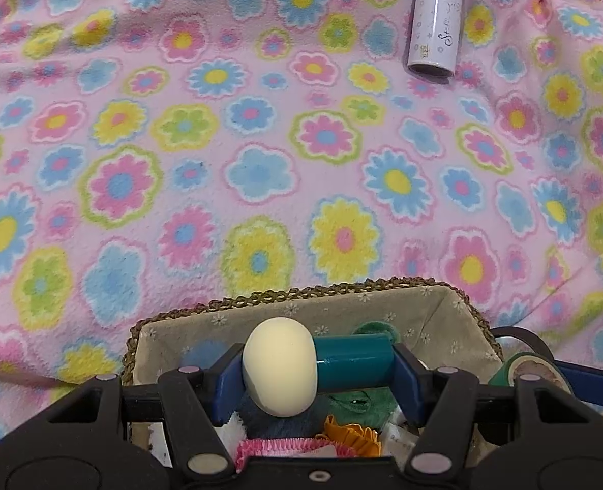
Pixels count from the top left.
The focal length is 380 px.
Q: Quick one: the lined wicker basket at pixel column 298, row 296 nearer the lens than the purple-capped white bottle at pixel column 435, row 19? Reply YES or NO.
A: YES
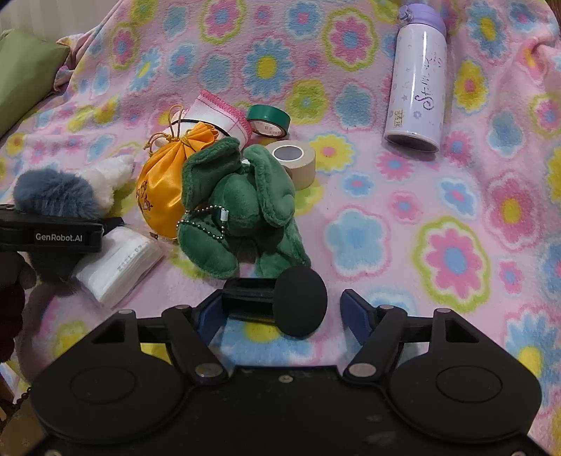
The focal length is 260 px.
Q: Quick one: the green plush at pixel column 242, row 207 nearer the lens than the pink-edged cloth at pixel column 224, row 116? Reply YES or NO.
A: YES
